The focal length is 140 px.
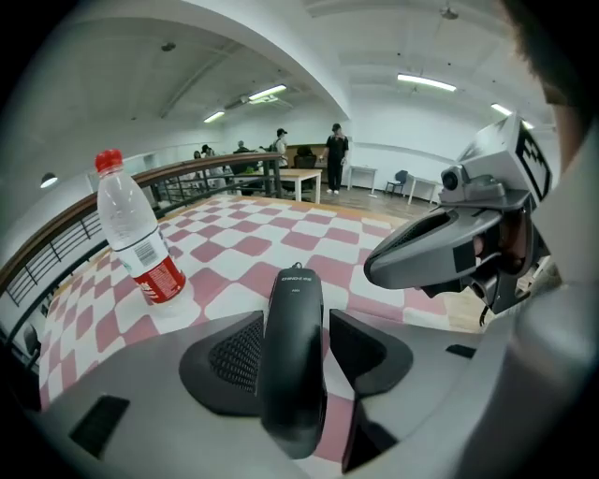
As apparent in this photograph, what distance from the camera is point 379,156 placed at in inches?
126.14

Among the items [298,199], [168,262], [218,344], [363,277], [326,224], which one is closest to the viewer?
[218,344]

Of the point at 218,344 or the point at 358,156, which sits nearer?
the point at 218,344

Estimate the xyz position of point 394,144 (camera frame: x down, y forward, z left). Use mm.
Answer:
(-2549, 2868, -2533)

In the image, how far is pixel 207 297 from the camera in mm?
193

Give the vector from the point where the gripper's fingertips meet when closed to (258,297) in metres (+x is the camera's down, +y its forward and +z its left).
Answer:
(0.032, 0.089, 0.067)

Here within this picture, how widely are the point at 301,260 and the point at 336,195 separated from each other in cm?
334.4

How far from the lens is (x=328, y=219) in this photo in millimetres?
432

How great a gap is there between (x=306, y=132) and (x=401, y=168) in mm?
2906

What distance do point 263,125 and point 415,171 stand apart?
16.125ft

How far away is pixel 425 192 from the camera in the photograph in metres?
2.987

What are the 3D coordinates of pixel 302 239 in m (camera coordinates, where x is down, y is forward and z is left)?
(-0.002, 0.334, -0.011)

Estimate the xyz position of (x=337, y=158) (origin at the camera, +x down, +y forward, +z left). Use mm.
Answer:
(-1753, 2692, -829)

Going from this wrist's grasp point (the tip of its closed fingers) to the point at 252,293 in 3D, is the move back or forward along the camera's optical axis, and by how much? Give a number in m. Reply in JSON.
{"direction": "forward", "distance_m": 0.096}

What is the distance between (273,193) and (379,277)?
154.8cm

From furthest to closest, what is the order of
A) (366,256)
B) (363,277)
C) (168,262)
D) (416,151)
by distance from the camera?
(416,151) → (366,256) → (363,277) → (168,262)

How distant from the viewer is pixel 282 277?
6.27 inches

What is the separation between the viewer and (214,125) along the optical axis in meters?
4.222

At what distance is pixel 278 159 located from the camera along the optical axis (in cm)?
130.2

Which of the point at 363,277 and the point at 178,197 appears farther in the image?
the point at 178,197

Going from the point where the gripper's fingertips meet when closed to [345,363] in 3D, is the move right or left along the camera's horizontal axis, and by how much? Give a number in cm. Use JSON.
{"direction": "right", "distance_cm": 2.2}

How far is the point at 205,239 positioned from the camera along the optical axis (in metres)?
0.345

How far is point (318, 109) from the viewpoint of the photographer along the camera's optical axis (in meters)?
3.174

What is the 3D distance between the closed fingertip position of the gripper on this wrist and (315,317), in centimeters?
2.0

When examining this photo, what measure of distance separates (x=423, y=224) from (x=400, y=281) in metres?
0.068

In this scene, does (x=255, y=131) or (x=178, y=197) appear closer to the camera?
(x=178, y=197)

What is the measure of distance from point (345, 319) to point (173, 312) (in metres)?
0.244
